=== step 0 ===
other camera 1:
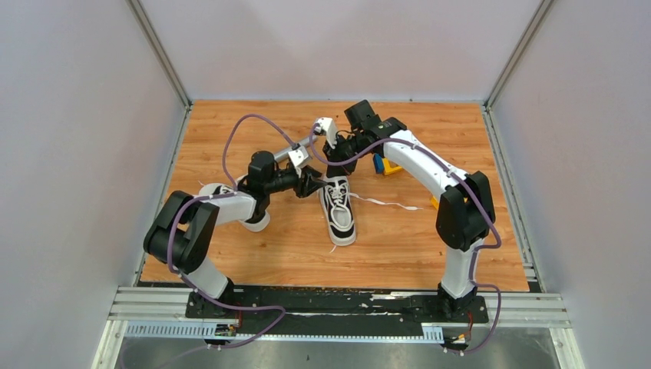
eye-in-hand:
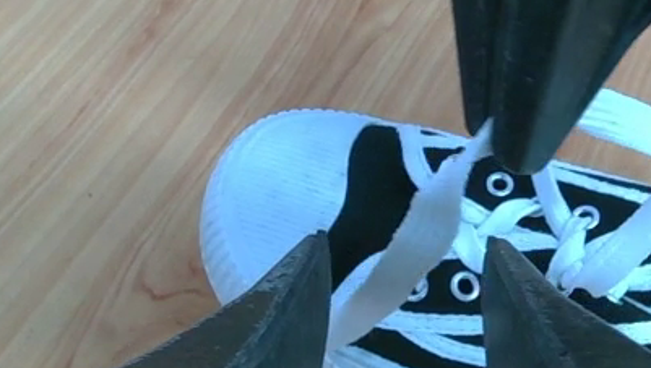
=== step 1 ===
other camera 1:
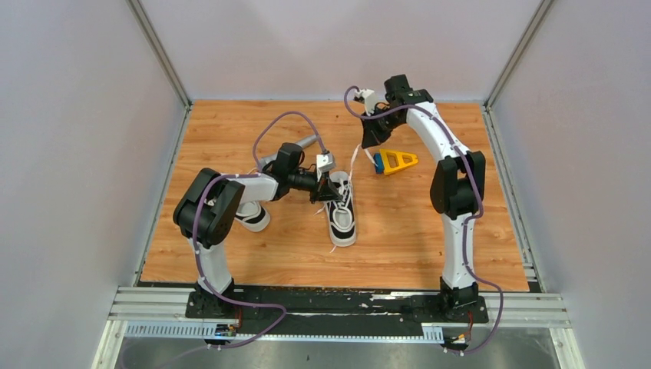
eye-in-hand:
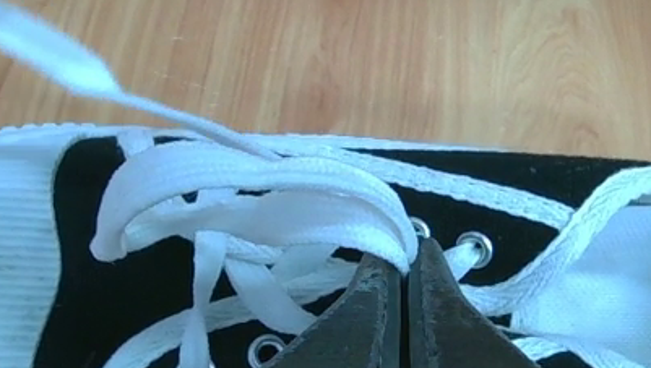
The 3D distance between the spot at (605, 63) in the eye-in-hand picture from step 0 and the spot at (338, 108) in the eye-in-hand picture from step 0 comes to 192 mm.
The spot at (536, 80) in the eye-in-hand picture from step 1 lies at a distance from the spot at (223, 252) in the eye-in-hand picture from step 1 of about 146 mm.
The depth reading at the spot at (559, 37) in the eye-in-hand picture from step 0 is 90 mm.
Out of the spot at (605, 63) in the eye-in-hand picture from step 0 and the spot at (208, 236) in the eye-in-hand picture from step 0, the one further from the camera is the spot at (208, 236) in the eye-in-hand picture from step 0.
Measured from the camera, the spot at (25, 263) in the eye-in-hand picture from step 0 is 270 mm away.
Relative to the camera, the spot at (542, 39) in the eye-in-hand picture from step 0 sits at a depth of 91 mm.
